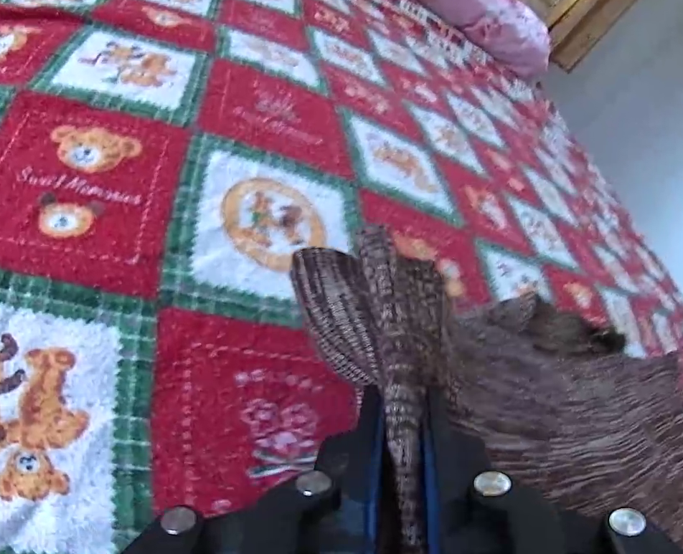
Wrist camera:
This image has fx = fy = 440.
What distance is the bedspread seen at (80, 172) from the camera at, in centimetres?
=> 15.4 centimetres
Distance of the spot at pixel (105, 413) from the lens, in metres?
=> 0.112 metres
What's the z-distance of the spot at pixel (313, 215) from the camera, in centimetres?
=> 21.7 centimetres
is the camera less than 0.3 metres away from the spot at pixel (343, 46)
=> no
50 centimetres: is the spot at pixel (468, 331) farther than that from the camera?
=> no
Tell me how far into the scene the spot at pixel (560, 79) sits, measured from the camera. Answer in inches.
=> 65.0 inches
